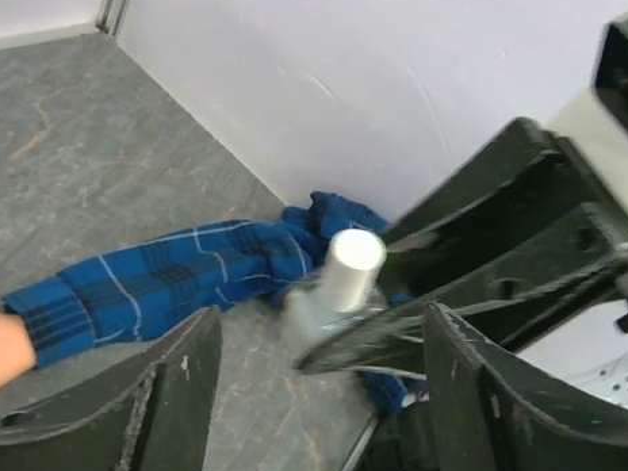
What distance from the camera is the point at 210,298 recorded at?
63.6cm

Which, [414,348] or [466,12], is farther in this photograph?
[466,12]

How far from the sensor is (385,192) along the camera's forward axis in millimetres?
812

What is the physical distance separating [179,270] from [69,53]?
41.9 centimetres

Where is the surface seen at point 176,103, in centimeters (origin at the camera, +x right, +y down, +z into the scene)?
(-21.9, -21.0, 85.7)

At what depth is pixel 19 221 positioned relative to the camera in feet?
1.950

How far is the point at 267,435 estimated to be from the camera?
0.591 metres

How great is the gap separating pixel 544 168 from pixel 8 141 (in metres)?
0.647

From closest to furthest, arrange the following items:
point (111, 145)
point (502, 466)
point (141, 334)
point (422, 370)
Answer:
point (502, 466)
point (422, 370)
point (141, 334)
point (111, 145)

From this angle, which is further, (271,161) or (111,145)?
(271,161)

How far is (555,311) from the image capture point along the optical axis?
8.20 inches

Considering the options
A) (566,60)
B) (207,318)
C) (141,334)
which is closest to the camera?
(207,318)

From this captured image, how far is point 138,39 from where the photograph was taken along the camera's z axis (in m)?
0.898

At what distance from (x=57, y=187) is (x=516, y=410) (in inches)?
26.31

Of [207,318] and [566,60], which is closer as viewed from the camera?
[207,318]

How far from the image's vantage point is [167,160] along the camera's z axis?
771 millimetres

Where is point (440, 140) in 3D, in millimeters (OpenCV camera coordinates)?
(176, -132, 737)

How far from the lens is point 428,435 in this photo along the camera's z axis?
0.535 metres

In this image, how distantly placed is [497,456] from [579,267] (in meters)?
0.120

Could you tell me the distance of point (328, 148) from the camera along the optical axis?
2.703 feet

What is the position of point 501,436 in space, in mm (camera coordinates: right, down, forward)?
(29, 31, 80)

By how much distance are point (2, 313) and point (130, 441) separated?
530 mm

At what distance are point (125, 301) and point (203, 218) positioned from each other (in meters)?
0.219
